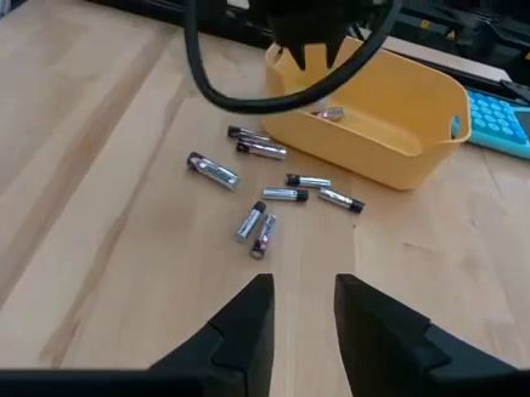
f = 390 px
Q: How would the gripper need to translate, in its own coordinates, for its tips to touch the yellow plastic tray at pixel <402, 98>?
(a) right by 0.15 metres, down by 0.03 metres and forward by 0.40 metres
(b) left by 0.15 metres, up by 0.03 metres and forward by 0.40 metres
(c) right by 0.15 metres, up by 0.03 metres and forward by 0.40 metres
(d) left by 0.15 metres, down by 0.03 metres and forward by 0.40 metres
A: (c)
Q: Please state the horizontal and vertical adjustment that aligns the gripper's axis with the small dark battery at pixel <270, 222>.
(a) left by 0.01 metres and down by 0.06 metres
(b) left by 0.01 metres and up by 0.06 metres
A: (a)
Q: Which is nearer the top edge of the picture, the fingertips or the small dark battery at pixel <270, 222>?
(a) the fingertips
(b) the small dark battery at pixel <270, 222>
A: (b)
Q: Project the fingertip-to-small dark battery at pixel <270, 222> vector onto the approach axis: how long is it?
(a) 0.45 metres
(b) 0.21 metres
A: (b)
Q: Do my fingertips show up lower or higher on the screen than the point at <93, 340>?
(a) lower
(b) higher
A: (b)
